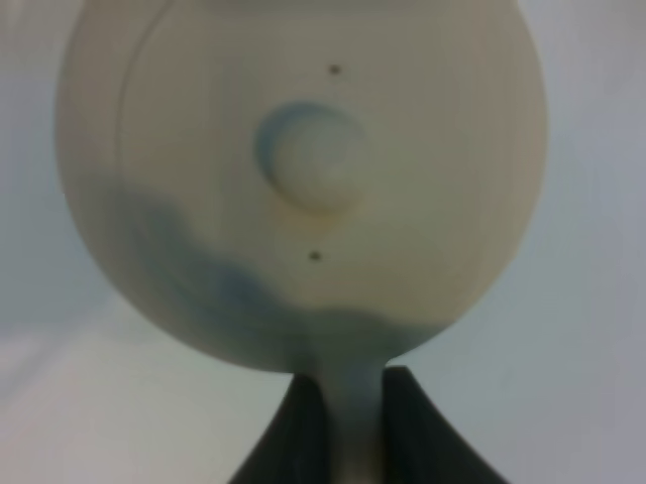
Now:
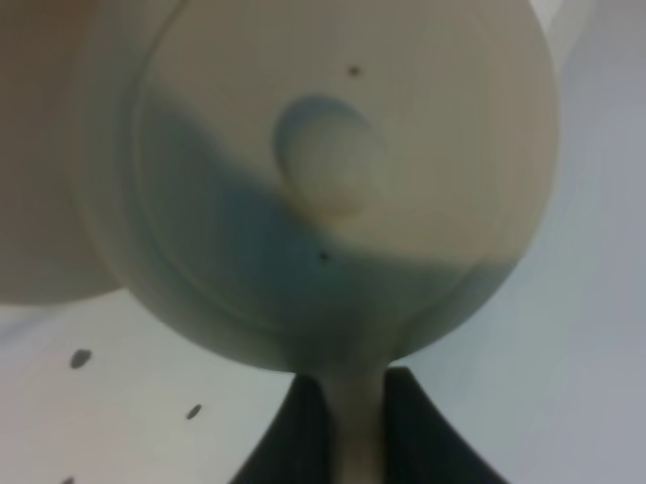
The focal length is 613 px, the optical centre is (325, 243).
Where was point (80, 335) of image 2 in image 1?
out of view
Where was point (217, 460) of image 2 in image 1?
out of view
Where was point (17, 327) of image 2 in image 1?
out of view
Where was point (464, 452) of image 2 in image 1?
on the gripper
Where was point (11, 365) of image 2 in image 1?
out of view
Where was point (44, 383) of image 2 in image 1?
out of view
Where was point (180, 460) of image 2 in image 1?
out of view
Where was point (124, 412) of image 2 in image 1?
out of view
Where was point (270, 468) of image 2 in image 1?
on the gripper
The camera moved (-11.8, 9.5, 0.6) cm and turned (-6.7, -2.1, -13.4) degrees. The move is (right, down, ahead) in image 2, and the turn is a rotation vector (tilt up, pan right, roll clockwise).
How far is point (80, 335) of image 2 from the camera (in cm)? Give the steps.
Same point in image 1: out of view, so can't triangulate
Depth by eye ≈ 20.0 cm
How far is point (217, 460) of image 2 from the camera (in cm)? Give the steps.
Same point in image 1: out of view, so can't triangulate
Depth by eye ≈ 32.6 cm
